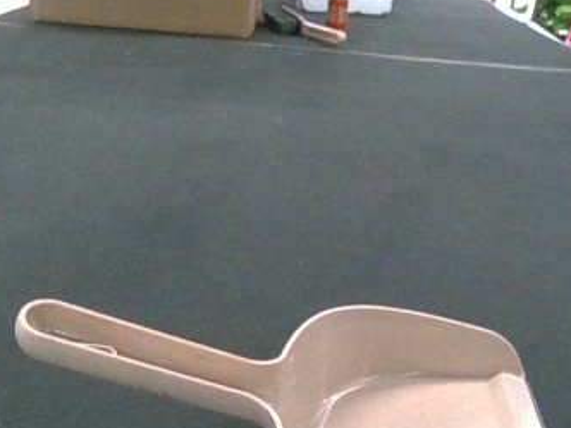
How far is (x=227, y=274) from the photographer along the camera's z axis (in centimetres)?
56.2

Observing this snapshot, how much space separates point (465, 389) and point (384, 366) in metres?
0.050

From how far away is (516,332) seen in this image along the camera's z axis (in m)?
0.529

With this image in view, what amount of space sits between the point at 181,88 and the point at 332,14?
0.659 metres

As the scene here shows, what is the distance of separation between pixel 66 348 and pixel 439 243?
1.439 ft

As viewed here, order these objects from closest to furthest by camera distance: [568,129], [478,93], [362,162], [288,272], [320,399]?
1. [320,399]
2. [288,272]
3. [362,162]
4. [568,129]
5. [478,93]

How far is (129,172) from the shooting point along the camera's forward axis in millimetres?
746

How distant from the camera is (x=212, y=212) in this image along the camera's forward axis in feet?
2.205

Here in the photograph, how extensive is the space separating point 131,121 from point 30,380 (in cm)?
56.2

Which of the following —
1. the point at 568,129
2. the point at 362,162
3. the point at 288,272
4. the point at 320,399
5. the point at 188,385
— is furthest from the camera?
the point at 568,129

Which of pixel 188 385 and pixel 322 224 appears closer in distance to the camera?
pixel 188 385

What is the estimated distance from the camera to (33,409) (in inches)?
15.33

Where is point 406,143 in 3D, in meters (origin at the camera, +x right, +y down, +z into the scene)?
(0.165, -0.095, 0.969)

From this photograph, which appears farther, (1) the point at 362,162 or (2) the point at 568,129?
(2) the point at 568,129

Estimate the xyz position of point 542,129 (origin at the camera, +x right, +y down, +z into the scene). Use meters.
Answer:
(0.400, -0.129, 1.106)

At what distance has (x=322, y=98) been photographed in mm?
1126

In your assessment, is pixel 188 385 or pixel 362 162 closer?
pixel 188 385

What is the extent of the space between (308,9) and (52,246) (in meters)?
1.457

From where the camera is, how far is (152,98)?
1049mm

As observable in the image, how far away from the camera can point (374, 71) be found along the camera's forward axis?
1.382 m

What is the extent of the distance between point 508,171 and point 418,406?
0.582 m

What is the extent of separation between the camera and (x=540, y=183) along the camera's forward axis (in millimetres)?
874

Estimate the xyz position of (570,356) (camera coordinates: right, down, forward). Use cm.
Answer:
(20.7, 10.5, 49.8)
